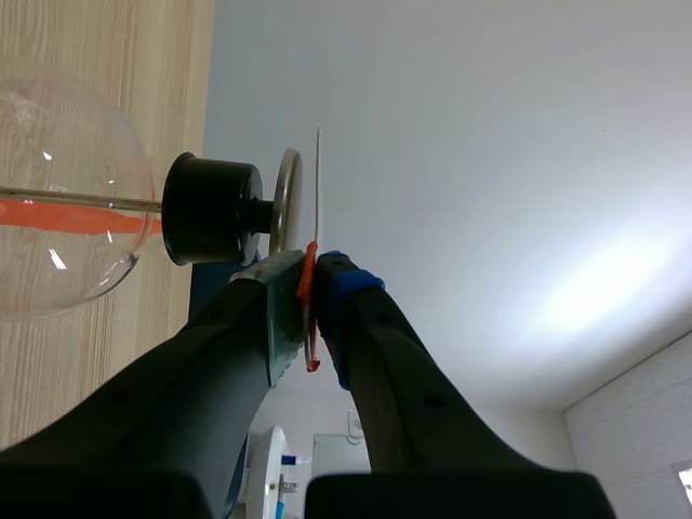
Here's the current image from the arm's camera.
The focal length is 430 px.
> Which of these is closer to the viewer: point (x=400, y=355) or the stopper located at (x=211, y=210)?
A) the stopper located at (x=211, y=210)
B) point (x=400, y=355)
B
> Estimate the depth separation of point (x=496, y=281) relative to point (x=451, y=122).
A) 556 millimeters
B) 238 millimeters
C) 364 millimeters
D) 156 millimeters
A
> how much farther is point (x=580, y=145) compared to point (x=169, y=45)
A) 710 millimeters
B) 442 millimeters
A
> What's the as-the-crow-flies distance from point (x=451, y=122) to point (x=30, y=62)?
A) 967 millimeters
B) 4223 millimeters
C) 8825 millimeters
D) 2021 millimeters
A
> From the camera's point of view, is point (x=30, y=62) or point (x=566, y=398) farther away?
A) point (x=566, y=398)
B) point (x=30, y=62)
A
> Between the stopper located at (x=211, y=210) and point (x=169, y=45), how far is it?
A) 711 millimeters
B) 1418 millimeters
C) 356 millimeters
C
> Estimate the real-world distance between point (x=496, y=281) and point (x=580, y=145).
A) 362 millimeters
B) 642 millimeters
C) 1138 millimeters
B
